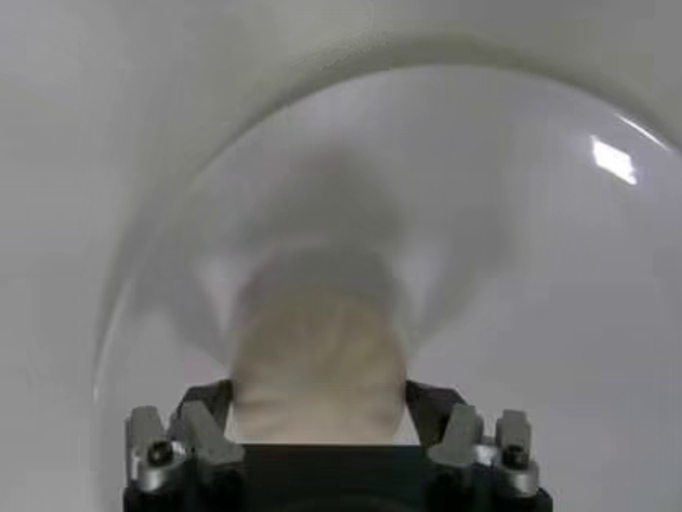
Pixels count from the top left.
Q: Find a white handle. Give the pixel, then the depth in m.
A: I'd need a view that shows the white handle, and this one doesn't.
Q: How far from the camera would you say point [581, 345] is?
A: From the lens, point [581, 345] is about 0.27 meters away.
Q: How far would I have to move to get from point [480, 342] to the plate at [550, 291] in a straight line?
A: Point [480, 342] and the plate at [550, 291] are 0.04 meters apart.
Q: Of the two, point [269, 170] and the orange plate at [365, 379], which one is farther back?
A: I don't see an orange plate.
